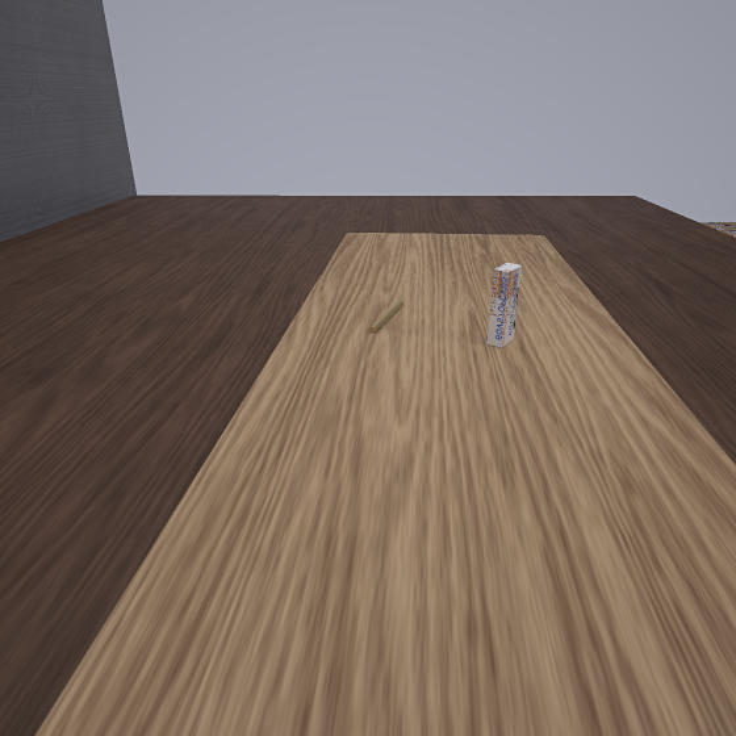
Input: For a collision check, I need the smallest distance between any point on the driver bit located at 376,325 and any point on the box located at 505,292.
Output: 7 centimeters
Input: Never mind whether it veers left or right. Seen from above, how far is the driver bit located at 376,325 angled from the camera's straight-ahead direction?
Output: 22°
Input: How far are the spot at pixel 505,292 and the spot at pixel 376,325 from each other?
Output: 9 centimeters
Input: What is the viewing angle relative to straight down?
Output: 64°
